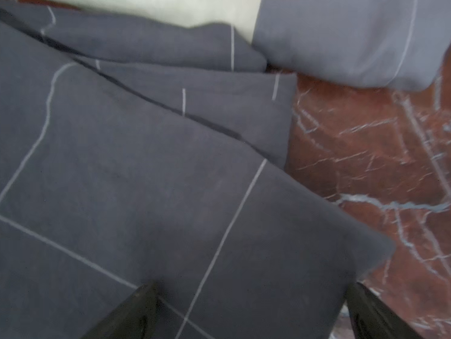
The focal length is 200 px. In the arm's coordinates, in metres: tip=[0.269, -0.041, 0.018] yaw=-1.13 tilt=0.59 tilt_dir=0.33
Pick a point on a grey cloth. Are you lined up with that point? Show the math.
Grey cloth: pixel (355, 42)
Where the gripper would land: (250, 292)
Error right in the image ≈ 0.052 m
Error up in the image ≈ 0.113 m
Image right, in the arm's axes = (cos(yaw), sin(yaw)) = (cos(-1.13), sin(-1.13)) = (0.427, -0.904)
Image up, in the arm's axes = (-sin(yaw), cos(yaw)) = (0.904, 0.427)
Move = error right × image right + error up × image up = 0.052 × (0.427, -0.904) + 0.113 × (0.904, 0.427) = (0.124, 0.001) m
New position = tip + move = (0.269, -0.041) + (0.124, 0.001) = (0.393, -0.040) m
Length of the move = √(0.124² + 0.001²) = 0.124 m
Lined up (within 0.02 m)? 0.124 ≥ 0.02, so no
